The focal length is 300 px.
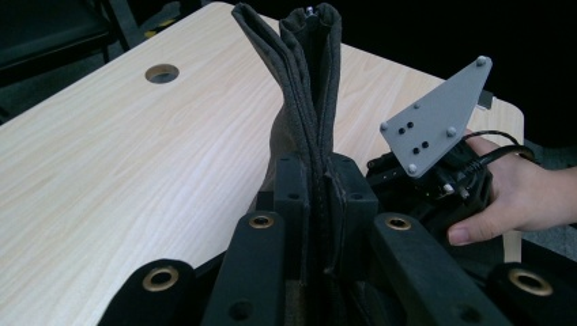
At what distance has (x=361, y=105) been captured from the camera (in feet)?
1.434

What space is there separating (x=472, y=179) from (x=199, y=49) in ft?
1.460

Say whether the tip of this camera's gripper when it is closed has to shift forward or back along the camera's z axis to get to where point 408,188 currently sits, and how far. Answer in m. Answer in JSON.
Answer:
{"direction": "forward", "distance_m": 0.140}

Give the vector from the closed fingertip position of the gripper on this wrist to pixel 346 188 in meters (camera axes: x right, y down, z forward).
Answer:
(0.007, 0.000, -0.030)

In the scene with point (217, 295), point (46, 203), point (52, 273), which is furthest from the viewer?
point (46, 203)

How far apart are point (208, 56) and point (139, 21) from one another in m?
1.433

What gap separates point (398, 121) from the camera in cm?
22.1

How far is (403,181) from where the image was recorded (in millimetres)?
254

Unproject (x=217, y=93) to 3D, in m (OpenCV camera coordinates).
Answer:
(-0.104, -0.102, 0.429)

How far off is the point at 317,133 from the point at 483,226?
0.602 ft

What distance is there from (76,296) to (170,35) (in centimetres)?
42.3

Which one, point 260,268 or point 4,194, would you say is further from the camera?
point 4,194

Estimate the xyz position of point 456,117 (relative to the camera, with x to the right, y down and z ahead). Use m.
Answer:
(0.109, -0.030, 0.191)

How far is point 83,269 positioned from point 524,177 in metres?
0.386

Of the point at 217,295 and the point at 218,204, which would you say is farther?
the point at 218,204

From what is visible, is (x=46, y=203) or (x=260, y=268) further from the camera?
(x=46, y=203)

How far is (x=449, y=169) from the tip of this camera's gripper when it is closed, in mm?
137

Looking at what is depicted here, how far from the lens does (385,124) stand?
8.86 inches

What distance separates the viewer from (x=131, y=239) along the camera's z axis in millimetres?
288

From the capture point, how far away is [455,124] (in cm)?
19.1

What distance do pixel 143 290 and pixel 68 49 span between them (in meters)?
1.071

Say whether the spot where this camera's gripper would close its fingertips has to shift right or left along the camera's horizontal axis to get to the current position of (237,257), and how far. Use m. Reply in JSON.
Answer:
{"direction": "left", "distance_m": 0.020}

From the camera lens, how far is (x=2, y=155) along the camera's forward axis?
0.335 metres

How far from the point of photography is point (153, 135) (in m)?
0.371

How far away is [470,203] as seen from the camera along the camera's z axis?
0.218 meters

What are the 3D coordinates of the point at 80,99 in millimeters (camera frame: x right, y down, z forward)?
(-283, -86, 399)

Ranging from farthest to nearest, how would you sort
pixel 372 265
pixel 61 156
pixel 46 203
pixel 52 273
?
pixel 61 156, pixel 46 203, pixel 52 273, pixel 372 265
